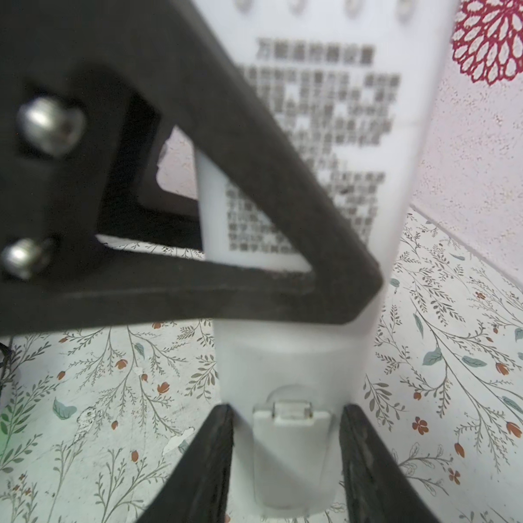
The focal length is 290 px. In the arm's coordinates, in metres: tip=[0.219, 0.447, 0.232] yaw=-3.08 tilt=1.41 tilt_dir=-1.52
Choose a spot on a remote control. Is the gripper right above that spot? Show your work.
Remote control: pixel (324, 135)
Where the gripper would land: (284, 420)
Error right in the image ≈ 0.003 m
Error up in the image ≈ 0.012 m
Image right, in the arm's axes = (cos(yaw), sin(yaw)) = (cos(-3.08), sin(-3.08)) = (-0.998, -0.062)
Image up, in the arm's axes = (-sin(yaw), cos(yaw)) = (0.062, -0.998)
Move = error right × image right + error up × image up = 0.003 × (-0.998, -0.062) + 0.012 × (0.062, -0.998) = (-0.002, -0.012) m
Goal = tip + move = (0.219, 0.447) + (-0.002, -0.012) = (0.217, 0.435) m
Length of the move = √((-0.002)² + (-0.012)²) = 0.012 m
Lined up (within 0.02 m)? 0.012 < 0.02, so yes
